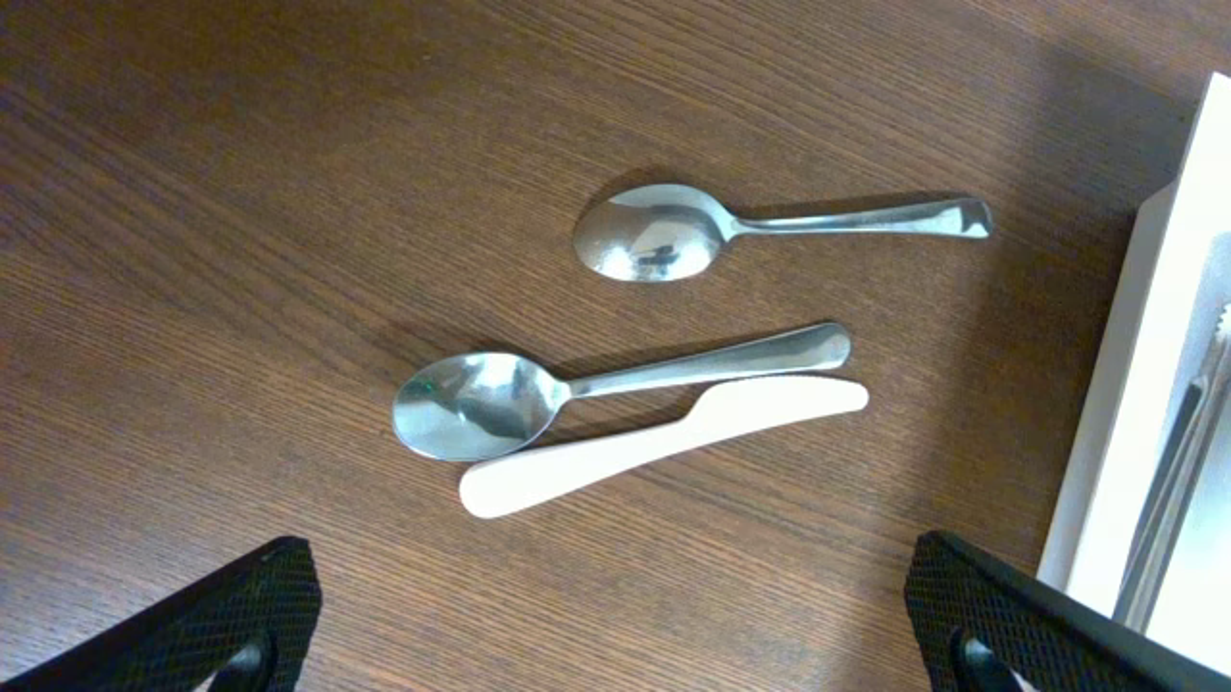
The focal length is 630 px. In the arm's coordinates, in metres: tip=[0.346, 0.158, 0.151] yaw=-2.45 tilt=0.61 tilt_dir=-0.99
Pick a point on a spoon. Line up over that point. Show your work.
Spoon: at (651, 237)
Spot straight below the gripper: (582, 489)
Gap right in the image: about 0.027 m
Gap up in the image: about 0.105 m
Image right, in the arm's axes = (cos(yaw), sin(yaw)) = (cos(-2.45), sin(-2.45)) = (-0.770, -0.638)
Image up, in the arm's axes = (-sin(yaw), cos(yaw)) = (0.638, -0.770)
Move = gap right * image right + gap up * image up = 0.027 * (-0.770, -0.638) + 0.105 * (0.638, -0.770) = (0.046, -0.098) m
New position = tip + move = (0.346, 0.158) + (0.046, -0.098) = (0.392, 0.060) m
Length of the move = sqrt(0.046^2 + (-0.098)^2) = 0.108 m
Lined up before the move (within 0.02 m)? 0.108 >= 0.02, so no
